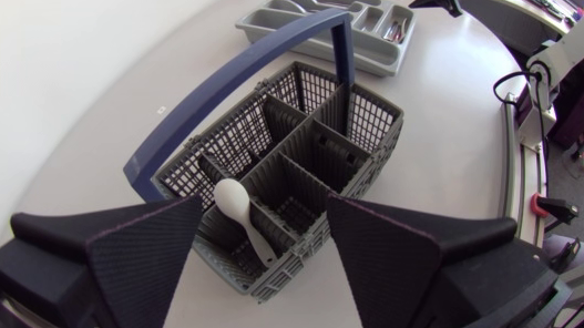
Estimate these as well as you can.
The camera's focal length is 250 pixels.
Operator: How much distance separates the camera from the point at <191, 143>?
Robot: 0.244 m.
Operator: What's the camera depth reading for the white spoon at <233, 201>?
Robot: 0.199 m.
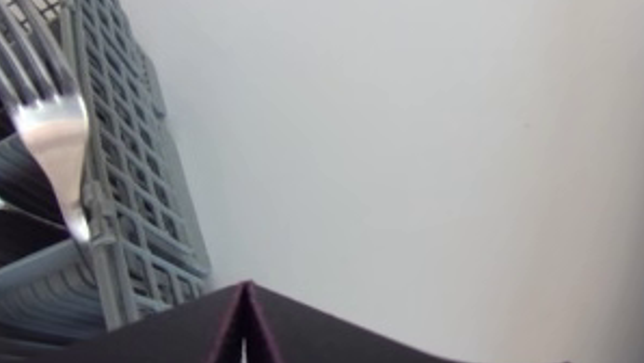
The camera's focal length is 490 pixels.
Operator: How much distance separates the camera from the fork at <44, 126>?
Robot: 0.150 m.
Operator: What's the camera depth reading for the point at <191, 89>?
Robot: 0.283 m.
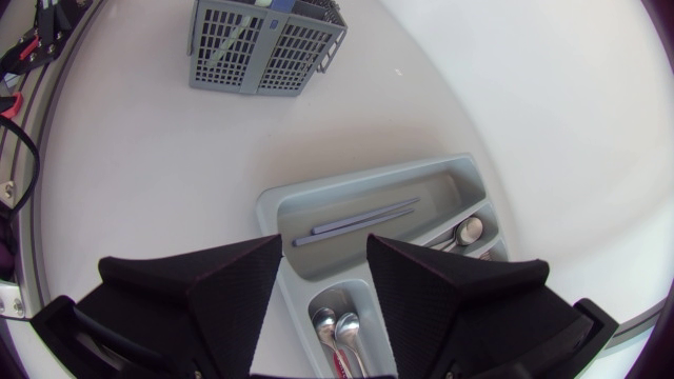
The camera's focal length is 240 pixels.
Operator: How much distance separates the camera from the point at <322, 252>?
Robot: 0.226 m.
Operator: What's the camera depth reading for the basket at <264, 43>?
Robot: 0.214 m.
